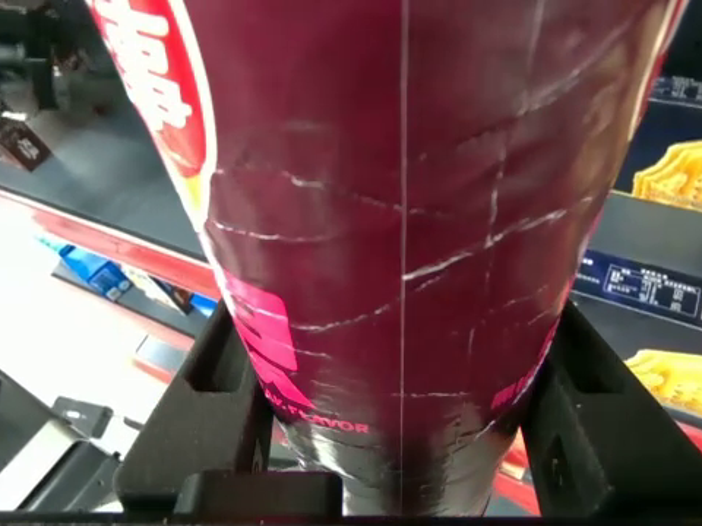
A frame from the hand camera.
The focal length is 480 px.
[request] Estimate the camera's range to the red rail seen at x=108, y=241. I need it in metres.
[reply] 0.578 m
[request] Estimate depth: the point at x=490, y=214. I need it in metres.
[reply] 0.053 m
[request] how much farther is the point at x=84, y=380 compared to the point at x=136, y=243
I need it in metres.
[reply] 0.988 m
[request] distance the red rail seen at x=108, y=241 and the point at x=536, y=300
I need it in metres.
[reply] 0.603 m
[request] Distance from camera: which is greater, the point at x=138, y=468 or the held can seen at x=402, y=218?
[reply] the point at x=138, y=468
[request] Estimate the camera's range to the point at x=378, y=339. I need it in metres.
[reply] 0.066 m
